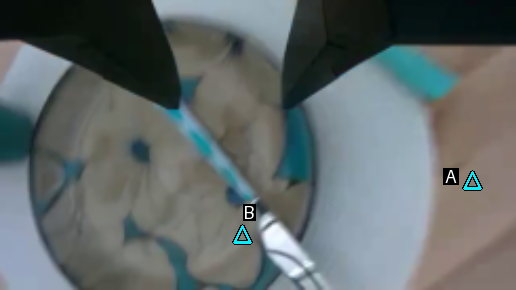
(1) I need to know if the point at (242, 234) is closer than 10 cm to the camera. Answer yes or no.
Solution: No.
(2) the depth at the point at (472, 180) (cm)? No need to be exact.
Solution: 17 cm.
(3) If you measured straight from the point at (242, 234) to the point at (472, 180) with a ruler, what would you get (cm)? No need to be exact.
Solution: 16 cm.
